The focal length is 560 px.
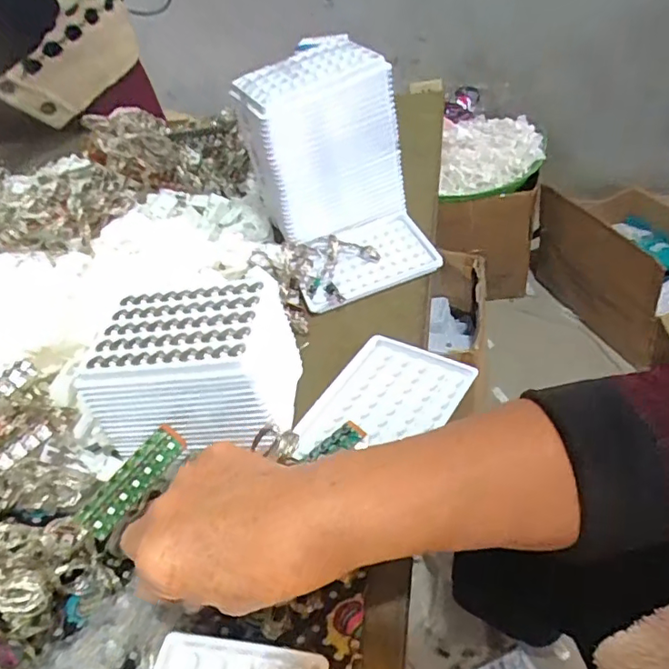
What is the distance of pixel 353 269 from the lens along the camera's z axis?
54.1 centimetres

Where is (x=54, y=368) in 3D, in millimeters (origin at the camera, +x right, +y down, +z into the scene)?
(-226, 28, 452)

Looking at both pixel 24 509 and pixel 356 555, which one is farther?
pixel 24 509

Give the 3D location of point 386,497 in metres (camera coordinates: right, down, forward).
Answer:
(0.024, 0.074, 0.254)

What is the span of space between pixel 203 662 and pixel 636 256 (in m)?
1.207

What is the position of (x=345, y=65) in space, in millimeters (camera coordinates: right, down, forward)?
(10, -242, 504)

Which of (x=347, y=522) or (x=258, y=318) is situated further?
(x=258, y=318)

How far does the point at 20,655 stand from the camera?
32.9 cm

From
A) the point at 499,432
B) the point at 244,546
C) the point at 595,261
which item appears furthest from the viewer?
the point at 595,261

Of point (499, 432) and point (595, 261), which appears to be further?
point (595, 261)

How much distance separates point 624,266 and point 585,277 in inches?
3.37

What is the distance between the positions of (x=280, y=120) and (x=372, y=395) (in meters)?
0.251

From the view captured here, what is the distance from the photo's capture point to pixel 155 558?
0.820 feet

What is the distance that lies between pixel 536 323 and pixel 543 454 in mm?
1233

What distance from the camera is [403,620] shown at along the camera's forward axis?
1.030 ft

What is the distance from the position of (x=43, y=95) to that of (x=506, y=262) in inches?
41.52

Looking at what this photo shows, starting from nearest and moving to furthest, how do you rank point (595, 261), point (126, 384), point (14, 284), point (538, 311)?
point (126, 384) < point (14, 284) < point (595, 261) < point (538, 311)

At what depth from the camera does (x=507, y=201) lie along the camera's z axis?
127.3 cm

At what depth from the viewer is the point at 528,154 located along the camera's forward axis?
133.1cm

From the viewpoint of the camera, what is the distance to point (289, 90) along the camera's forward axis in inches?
19.22

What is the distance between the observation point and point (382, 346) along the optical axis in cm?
45.9

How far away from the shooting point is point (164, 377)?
37.4 cm

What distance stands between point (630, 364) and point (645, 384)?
46.57 inches
